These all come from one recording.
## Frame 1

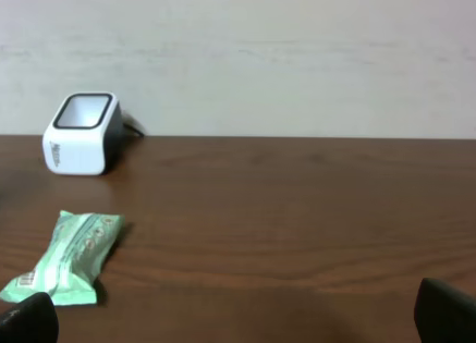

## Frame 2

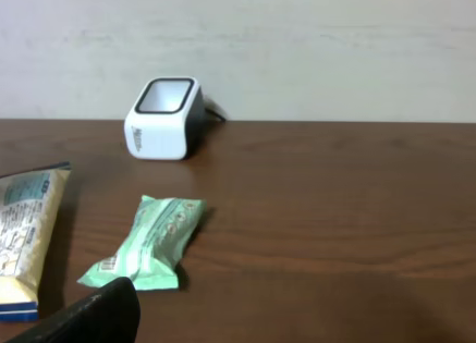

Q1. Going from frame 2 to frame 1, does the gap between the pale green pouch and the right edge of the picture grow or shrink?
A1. grow

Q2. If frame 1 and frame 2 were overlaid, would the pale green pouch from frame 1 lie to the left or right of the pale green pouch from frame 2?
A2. left

